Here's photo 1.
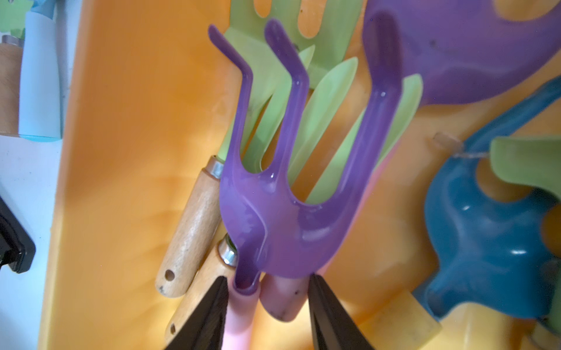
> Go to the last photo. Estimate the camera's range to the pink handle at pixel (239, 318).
around 9.7 cm
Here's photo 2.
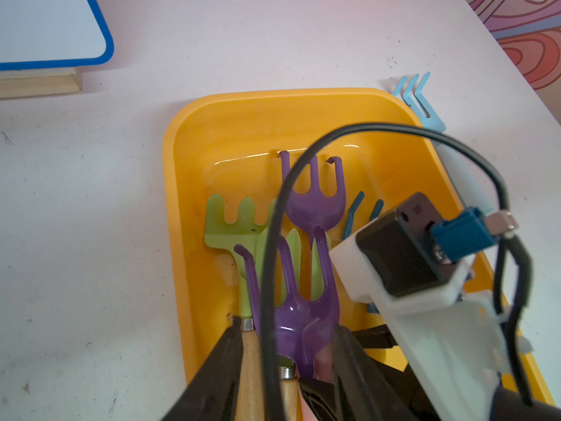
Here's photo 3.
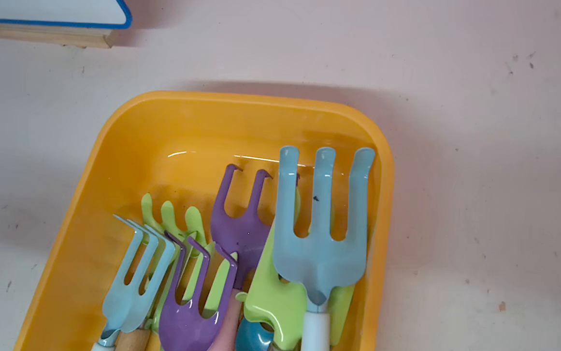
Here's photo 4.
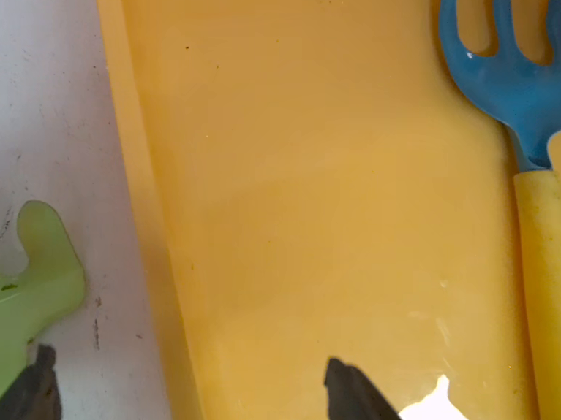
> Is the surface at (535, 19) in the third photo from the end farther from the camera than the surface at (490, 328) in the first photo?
yes
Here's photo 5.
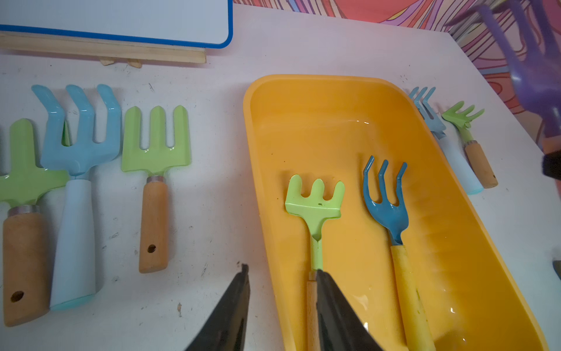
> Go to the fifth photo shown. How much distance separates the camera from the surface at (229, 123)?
around 27.4 cm
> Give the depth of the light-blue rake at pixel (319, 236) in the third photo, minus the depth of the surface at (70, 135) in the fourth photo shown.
3.5 cm
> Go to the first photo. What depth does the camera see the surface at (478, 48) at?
around 7.8 cm
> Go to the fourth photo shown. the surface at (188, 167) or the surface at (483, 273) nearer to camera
the surface at (188, 167)
